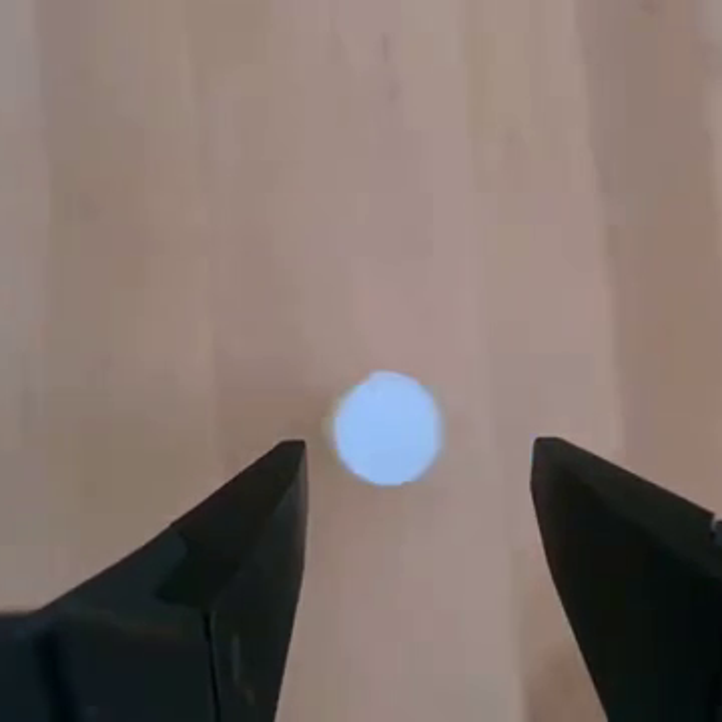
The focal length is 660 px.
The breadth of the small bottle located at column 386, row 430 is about 2.7 cm.
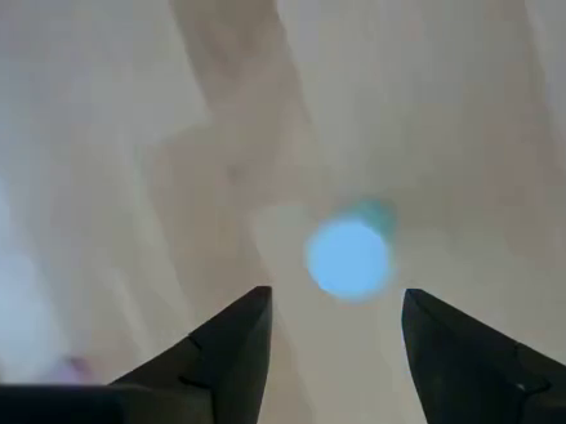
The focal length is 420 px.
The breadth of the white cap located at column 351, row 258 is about 2.8 cm.
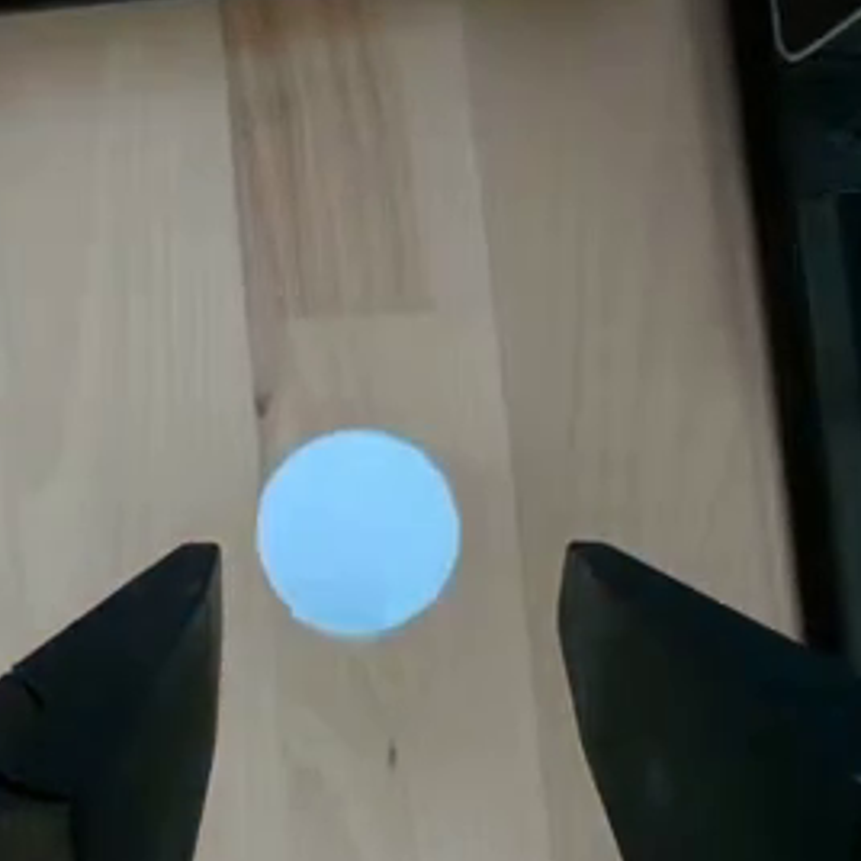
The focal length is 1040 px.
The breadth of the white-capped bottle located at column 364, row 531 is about 2.6 cm.
